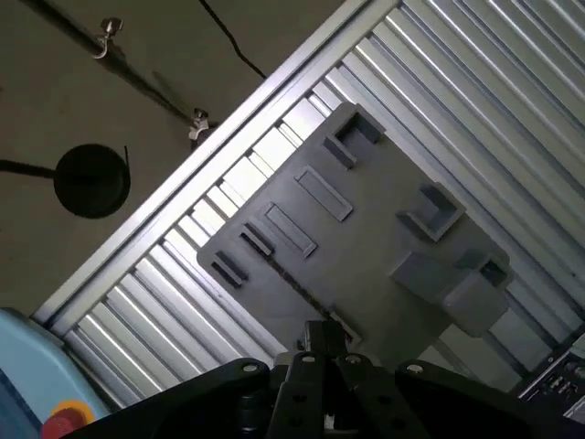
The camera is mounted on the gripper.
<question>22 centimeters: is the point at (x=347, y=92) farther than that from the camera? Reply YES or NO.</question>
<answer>YES</answer>
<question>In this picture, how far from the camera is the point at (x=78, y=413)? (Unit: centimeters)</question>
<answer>Estimated at 30.7 centimeters.</answer>
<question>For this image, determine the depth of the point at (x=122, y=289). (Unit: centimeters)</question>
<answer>Its depth is about 34.4 centimeters.</answer>
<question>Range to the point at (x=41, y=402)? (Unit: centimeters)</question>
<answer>I'd say 31.2 centimeters.</answer>
